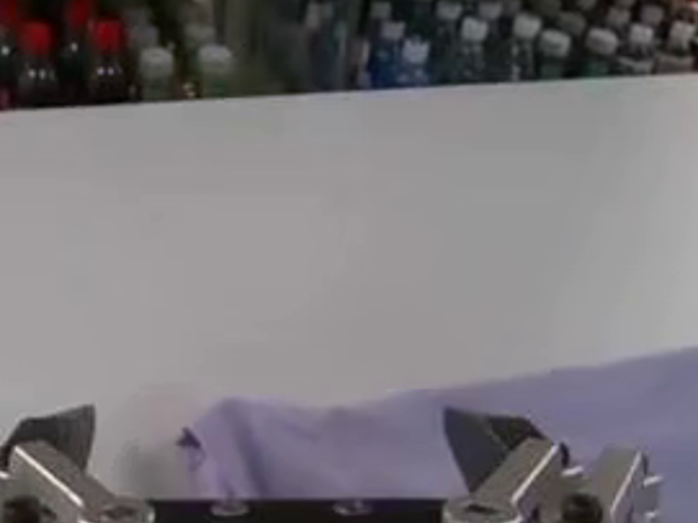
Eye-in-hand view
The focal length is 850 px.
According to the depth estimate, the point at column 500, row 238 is three hundred fifty-five millimetres from the camera.
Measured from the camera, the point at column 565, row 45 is one thousand one hundred fifty-five millimetres away.
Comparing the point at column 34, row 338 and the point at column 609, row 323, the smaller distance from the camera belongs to the point at column 34, row 338.
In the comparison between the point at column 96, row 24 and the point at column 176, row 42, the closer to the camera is the point at column 96, row 24.
